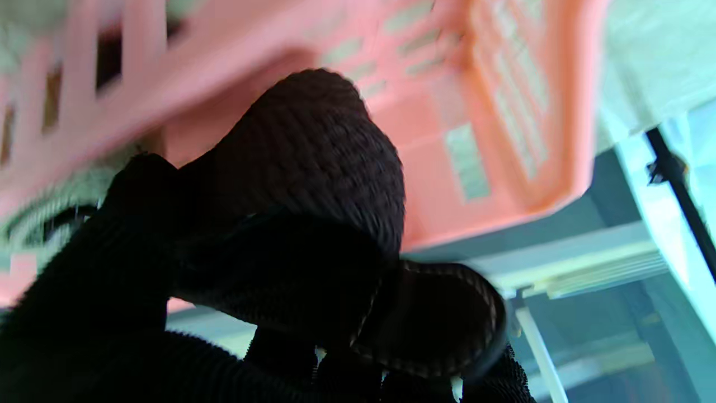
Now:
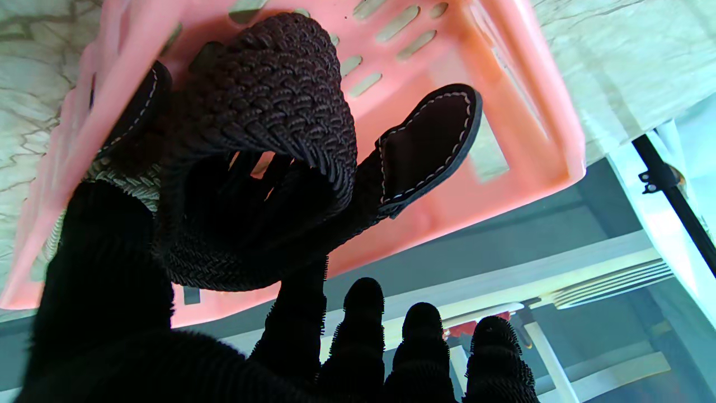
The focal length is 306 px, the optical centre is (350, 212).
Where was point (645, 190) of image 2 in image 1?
[651, 180]
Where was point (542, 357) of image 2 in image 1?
[529, 342]
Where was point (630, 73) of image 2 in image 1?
[653, 62]
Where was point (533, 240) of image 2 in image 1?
[531, 227]
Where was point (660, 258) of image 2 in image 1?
[656, 250]
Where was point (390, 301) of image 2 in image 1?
hidden
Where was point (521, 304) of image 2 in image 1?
[514, 290]
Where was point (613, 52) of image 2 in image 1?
[638, 40]
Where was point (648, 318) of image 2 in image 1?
[638, 309]
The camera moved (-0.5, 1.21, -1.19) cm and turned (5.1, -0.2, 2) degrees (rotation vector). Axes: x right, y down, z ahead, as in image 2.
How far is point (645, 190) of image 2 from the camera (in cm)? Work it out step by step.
In image 1: (651, 180)
Lens distortion: small
Without the rotation = (651, 180) rotated by (-5.1, 0.2, -2) degrees = (650, 197)
Parallax in y = 197 - 190 = 7 px, too small to triangulate
Depth by eye ≈ 49.3 cm
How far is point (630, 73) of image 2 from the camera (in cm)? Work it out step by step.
In image 1: (653, 62)
Lens distortion: too large to triangulate
Depth by eye ≈ 20.9 cm
